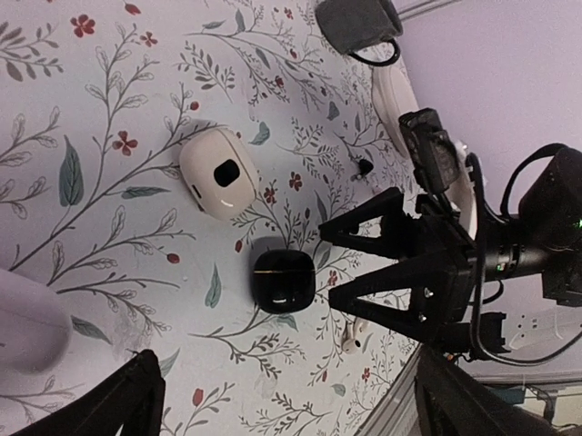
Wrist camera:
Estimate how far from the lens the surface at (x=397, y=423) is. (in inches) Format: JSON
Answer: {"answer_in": 14.3}
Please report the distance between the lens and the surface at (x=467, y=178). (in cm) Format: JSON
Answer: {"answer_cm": 18.0}
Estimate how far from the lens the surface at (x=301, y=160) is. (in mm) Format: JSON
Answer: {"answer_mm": 271}
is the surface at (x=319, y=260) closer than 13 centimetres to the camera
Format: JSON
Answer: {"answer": false}
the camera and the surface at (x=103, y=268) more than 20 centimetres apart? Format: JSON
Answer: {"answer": false}
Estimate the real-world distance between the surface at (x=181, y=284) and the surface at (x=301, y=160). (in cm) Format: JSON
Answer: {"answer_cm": 15.5}
